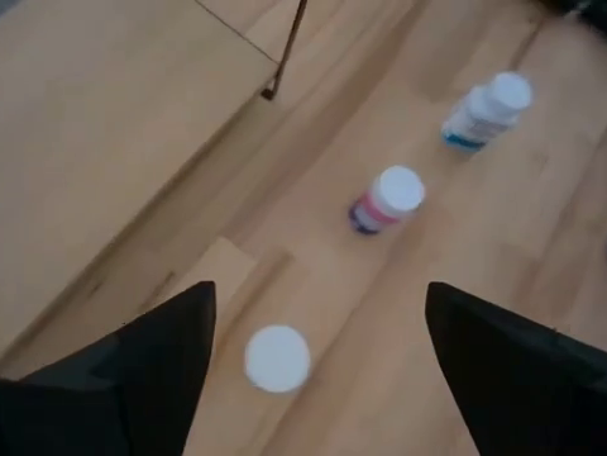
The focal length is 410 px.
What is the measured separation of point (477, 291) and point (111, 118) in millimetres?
367

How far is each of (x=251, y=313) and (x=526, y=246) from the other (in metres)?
0.297

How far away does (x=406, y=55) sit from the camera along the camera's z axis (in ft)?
1.545

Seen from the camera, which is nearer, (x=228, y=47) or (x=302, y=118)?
(x=228, y=47)

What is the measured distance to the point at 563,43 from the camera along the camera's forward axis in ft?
1.765

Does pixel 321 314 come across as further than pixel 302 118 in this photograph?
No

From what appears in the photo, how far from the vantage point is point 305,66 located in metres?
0.434

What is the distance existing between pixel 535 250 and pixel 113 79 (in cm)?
43.9

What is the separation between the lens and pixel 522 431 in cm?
7.2

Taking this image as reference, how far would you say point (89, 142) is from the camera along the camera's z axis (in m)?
0.312

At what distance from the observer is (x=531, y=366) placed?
0.227ft

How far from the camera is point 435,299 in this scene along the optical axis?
10.3 centimetres

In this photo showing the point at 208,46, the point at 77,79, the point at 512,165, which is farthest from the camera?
the point at 512,165

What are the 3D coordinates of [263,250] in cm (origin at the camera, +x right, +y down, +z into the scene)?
(-3.6, 2.0, 36.8)

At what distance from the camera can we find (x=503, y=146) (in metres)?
0.466

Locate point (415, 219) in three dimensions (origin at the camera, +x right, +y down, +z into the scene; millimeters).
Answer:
(111, -8, 413)

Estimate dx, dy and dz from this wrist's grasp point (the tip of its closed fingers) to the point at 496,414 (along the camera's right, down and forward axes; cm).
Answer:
(3.1, 1.6, -3.1)

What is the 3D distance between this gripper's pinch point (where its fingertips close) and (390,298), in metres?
0.287

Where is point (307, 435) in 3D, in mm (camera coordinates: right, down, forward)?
(3, 170, 333)

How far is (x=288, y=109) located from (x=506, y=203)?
0.827 feet

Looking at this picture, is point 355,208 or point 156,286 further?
point 355,208

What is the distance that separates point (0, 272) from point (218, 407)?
0.187 meters

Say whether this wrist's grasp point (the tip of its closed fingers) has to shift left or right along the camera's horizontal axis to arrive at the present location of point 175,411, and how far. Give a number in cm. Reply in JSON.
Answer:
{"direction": "left", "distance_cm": 3.1}

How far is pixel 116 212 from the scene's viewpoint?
0.303 metres

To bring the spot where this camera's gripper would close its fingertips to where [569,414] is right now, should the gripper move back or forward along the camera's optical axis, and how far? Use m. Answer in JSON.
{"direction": "back", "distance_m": 0.048}

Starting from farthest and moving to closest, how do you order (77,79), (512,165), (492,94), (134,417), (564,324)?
(512,165) > (564,324) > (492,94) > (77,79) > (134,417)

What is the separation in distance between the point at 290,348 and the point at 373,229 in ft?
0.465
